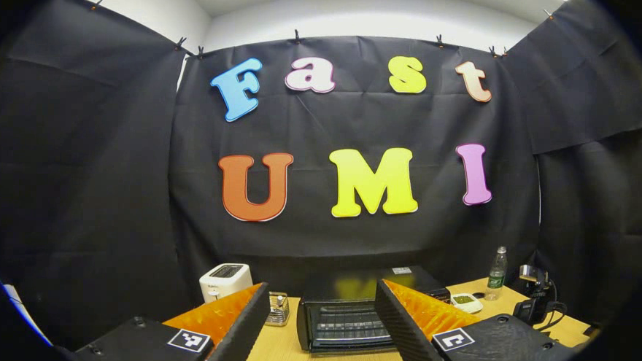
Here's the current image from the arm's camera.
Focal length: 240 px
Tell me whether the spot at (x=414, y=82) is closer to the camera than the spot at (x=147, y=262). Answer yes or no. -> No
Between the spot at (x=155, y=113) and the spot at (x=418, y=149), what's the distance (m)? A rough figure will do. -> Approximately 1.11 m
Tell me how far into the scene the spot at (x=343, y=352) sits, measured from the camera. (in m) A rough figure will do. -> Approximately 0.39 m
Tell which is farther away: the spot at (x=323, y=281) or the spot at (x=418, y=149). -> The spot at (x=418, y=149)
depth from camera for the spot at (x=408, y=26)
(in m) A rough figure will do. -> Approximately 1.04 m
